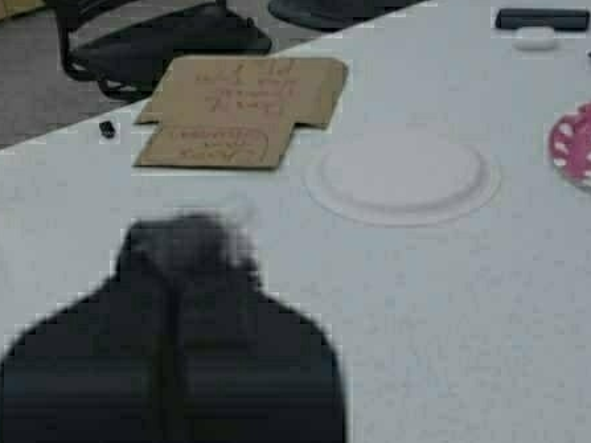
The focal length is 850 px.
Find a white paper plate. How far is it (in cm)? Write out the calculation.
Location: (406, 176)
Edges: (306, 177), (500, 177)
Size in pixels = 500 − 306 = 194 px
True size ≈ 21.1 cm
Distance = focal length × true size ÷ size in pixels = 850 × 21.1 ÷ 194 = 92.4 cm
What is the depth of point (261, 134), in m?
1.05
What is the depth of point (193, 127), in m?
1.08
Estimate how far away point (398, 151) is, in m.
0.98
